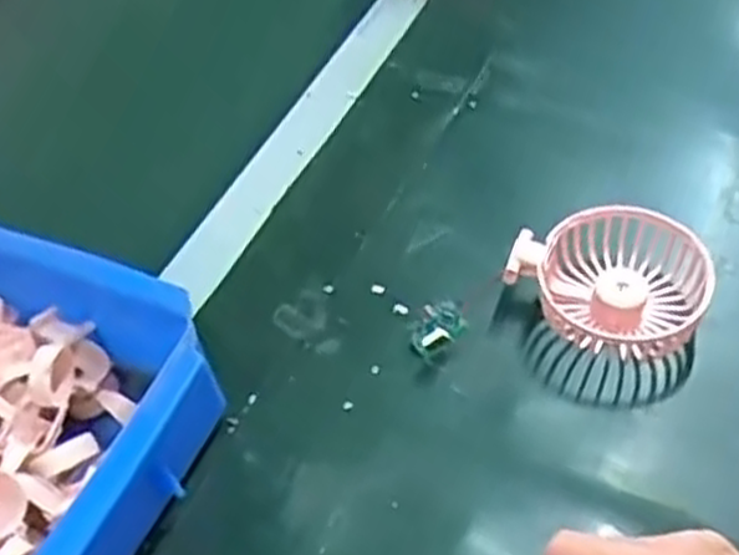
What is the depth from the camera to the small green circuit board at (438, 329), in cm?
48.6
